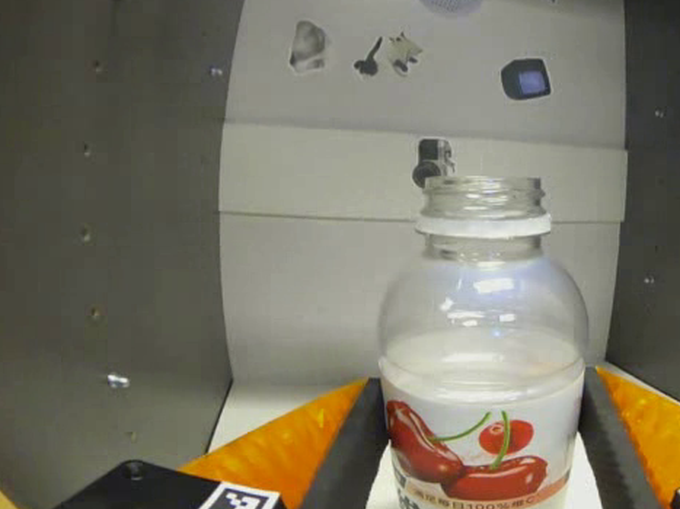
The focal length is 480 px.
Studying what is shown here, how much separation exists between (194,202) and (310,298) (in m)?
0.134

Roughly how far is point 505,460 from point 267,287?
0.286 m

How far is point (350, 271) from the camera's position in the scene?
376 millimetres

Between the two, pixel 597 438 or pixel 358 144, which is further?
pixel 358 144

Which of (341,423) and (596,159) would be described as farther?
(596,159)

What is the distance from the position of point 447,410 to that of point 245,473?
0.057 m

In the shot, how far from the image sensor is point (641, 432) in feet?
0.310

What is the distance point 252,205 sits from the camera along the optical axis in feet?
1.194

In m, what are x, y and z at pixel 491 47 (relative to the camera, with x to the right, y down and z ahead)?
(0.123, -0.201, 0.344)

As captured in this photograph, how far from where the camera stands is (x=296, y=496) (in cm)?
9.5

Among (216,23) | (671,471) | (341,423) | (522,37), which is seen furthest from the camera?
(522,37)

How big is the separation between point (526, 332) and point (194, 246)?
0.243m

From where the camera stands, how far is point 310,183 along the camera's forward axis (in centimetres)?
36.0

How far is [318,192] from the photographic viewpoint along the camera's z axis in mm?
361

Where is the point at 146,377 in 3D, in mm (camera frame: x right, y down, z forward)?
(-99, 71, 211)

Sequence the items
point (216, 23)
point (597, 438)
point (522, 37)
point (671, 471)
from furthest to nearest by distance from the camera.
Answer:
point (522, 37) > point (216, 23) > point (597, 438) > point (671, 471)

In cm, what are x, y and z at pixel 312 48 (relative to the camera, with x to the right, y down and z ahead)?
(-3.1, -18.6, 34.6)

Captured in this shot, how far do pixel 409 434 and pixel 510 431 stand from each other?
2.9 centimetres

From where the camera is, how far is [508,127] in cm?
35.4

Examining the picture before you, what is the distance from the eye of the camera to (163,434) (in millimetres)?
222

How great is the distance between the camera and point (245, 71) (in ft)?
1.145

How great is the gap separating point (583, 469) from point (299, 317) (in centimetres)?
25.0

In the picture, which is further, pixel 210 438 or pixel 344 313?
pixel 344 313
